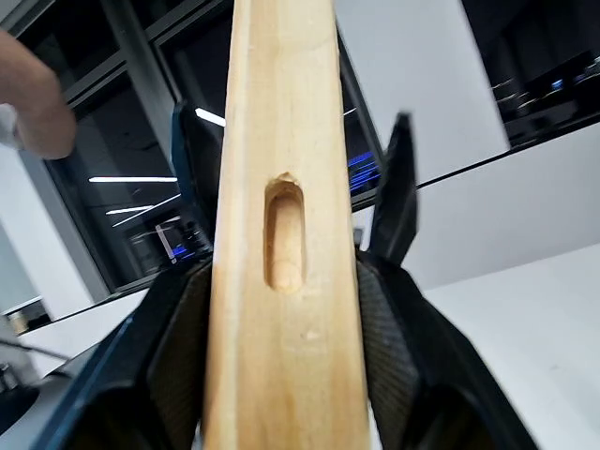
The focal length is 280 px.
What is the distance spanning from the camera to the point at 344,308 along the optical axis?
0.072 metres

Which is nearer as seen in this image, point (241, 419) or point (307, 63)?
point (241, 419)

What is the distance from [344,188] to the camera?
0.084m

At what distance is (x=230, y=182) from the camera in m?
0.084

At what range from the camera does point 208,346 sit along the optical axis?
0.072 m

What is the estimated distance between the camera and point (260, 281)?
73mm

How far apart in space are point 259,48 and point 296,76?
1.8 centimetres

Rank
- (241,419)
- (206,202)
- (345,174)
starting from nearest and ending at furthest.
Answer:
(241,419) < (345,174) < (206,202)

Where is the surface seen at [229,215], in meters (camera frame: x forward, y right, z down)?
(0.080, -0.018, -0.007)

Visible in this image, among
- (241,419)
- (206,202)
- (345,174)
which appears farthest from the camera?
(206,202)

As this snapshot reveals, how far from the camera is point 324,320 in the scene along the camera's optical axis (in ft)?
0.232

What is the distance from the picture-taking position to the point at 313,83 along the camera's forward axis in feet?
0.320

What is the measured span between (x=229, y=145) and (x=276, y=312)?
54mm

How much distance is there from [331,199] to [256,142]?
0.030m

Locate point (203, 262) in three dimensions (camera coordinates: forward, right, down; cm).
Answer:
(8.0, -2.5, 0.6)

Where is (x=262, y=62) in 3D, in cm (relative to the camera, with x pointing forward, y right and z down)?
(10.0, -1.0, -6.3)

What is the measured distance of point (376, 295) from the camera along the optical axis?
6.7cm

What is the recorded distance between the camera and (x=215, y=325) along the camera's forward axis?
0.236ft

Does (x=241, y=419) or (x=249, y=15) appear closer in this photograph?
(x=241, y=419)

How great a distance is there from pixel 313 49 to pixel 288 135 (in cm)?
3.9

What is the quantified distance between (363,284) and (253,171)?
0.045m

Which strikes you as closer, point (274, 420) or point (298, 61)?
point (274, 420)

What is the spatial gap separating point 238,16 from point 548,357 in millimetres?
582
